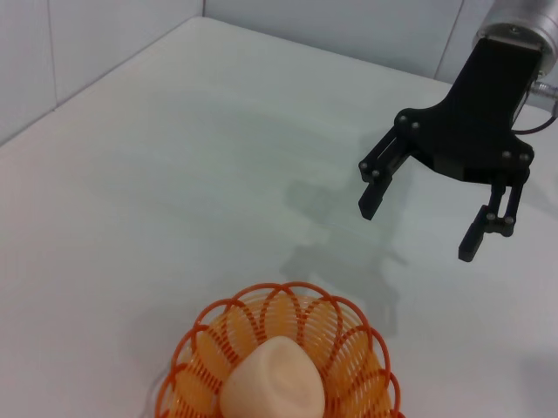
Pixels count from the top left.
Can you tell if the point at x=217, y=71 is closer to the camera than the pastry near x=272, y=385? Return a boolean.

false

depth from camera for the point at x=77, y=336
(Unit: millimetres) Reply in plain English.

In camera coordinates, the point at x=77, y=336 has a depth of 361 mm.

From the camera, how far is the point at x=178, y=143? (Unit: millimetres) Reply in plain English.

In this image, the depth of the point at x=178, y=143 is roughly 562 mm.

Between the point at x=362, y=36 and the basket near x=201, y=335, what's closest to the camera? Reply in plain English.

Between the point at x=362, y=36 and the basket near x=201, y=335, the one more in the foreground is the basket near x=201, y=335.

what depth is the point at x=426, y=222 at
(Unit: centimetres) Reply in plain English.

Seen from the camera, the point at x=426, y=222 lies at a depth of 52.5 cm.

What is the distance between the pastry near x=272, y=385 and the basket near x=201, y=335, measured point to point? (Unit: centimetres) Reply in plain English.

The distance of the pastry near x=272, y=385 from the basket near x=201, y=335 is about 5.7 cm.

